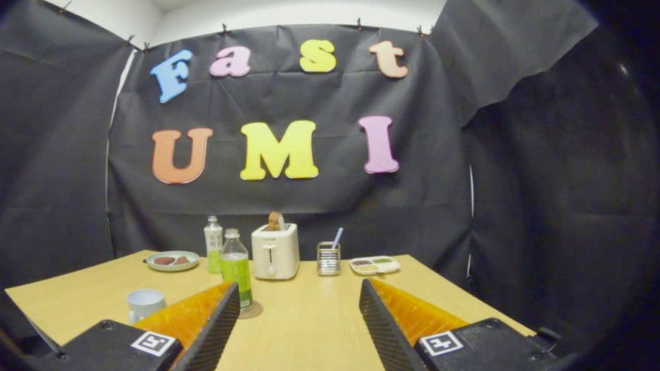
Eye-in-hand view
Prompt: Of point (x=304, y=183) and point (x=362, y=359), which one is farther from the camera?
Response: point (x=304, y=183)

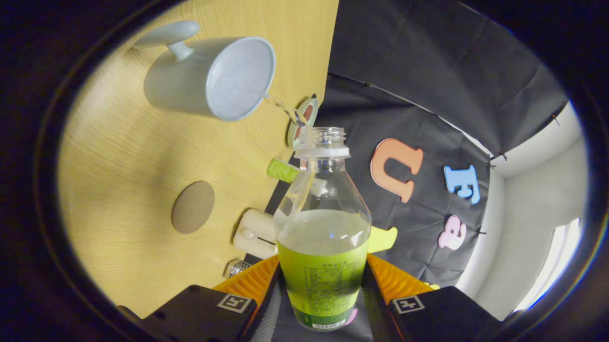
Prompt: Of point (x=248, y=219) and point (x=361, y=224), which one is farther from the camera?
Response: point (x=248, y=219)

